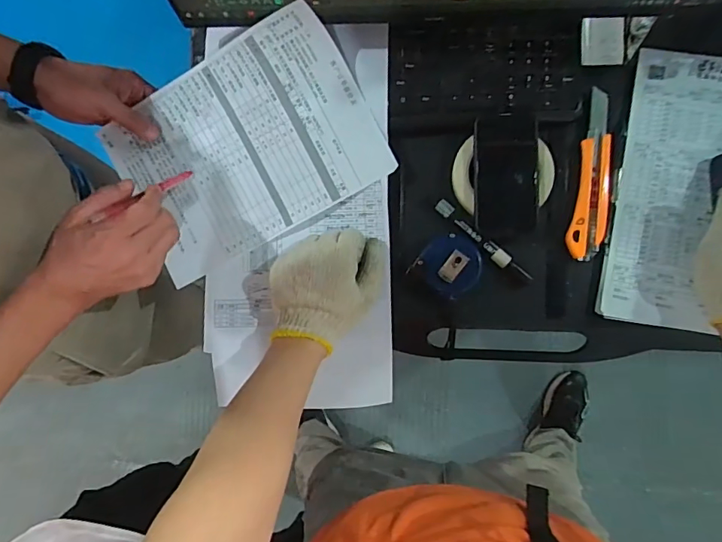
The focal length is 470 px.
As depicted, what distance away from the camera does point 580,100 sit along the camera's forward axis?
1.688ft

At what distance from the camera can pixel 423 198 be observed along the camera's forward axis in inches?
21.24

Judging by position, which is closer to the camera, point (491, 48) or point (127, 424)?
point (491, 48)

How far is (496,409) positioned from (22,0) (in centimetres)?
235.1

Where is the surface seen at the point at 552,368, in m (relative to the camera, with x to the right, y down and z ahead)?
(0.545, 0.277, 1.347)

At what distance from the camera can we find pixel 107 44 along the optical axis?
2024 millimetres

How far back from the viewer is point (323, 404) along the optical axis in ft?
1.963

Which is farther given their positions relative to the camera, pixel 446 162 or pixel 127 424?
pixel 127 424

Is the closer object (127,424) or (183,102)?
(183,102)

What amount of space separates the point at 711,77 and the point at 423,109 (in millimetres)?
312

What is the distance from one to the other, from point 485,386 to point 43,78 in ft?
4.158

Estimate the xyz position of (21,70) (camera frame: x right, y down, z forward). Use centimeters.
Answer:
(-34.7, -20.5, 48.3)

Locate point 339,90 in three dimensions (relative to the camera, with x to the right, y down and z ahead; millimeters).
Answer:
(-24, -202, 530)

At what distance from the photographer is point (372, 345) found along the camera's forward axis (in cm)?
56.7

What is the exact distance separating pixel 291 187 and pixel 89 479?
1405mm

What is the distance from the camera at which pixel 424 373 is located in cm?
141.9

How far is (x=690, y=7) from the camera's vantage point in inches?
17.69

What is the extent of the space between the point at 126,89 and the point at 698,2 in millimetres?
587

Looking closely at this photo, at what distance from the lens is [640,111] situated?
514 millimetres

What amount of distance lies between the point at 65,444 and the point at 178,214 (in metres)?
1.318

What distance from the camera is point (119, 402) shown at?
1500mm
